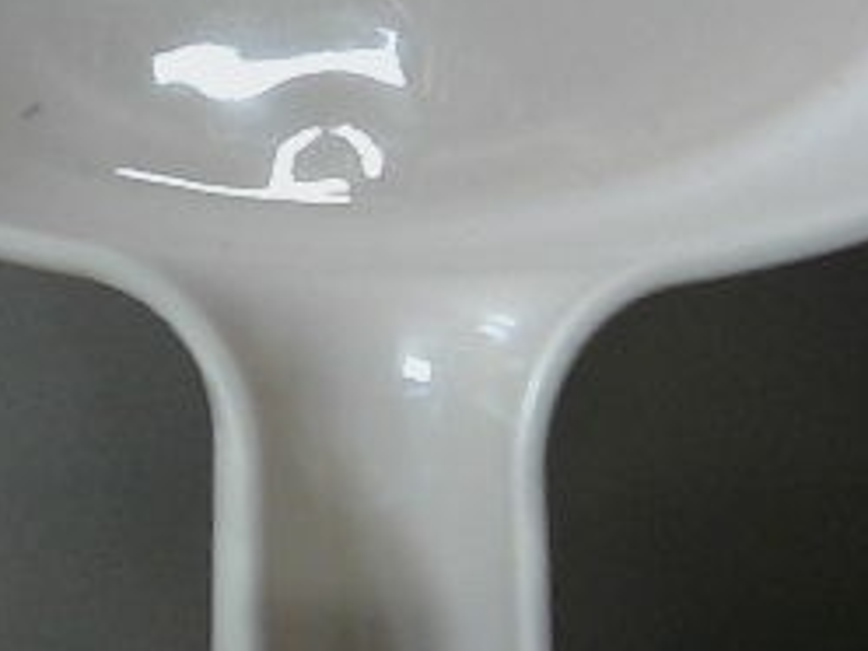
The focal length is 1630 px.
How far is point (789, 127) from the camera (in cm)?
19.3
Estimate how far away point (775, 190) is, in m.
0.177
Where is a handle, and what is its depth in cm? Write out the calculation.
Pixel: (383, 561)
Opposite edges: (218, 644), (547, 644)
Size in pixels = 547 - 218 = 329 px
Actual size ≈ 2.7 cm
Depth = focal length · actual size / size in pixels = 1630 · 2.7 / 329 = 13.4 cm
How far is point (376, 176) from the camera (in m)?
0.192
